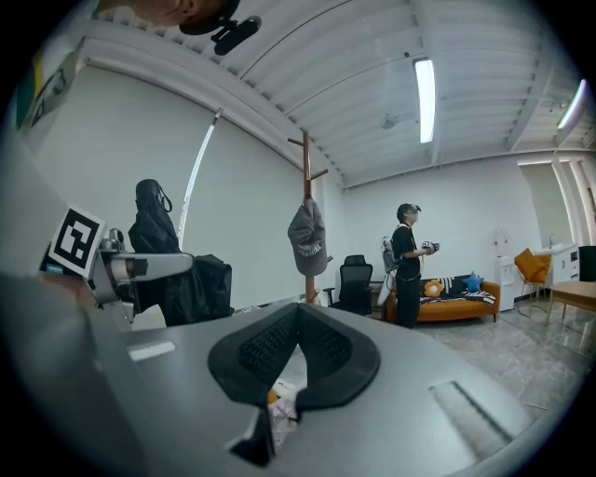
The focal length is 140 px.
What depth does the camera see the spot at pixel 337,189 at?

Roughly 282.2 centimetres.

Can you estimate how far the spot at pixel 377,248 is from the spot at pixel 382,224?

Roughly 48.1 centimetres.

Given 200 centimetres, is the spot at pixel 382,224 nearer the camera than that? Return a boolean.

False

